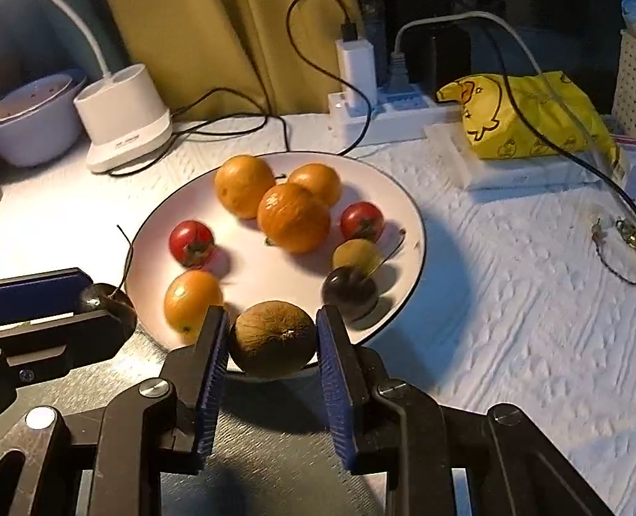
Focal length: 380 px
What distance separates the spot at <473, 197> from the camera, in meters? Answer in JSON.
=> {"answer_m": 0.266}
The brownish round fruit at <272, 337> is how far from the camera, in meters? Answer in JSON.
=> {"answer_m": 0.112}
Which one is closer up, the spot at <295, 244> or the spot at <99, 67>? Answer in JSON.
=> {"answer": "spot at <295, 244>"}
